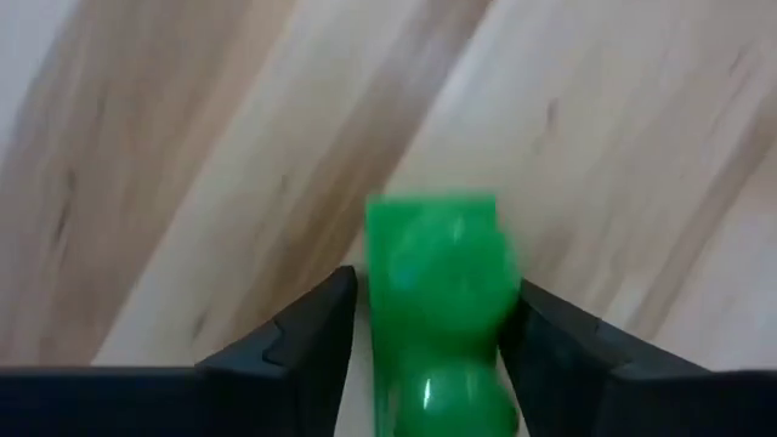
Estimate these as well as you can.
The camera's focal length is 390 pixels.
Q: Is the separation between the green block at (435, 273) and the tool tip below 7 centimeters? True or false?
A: True
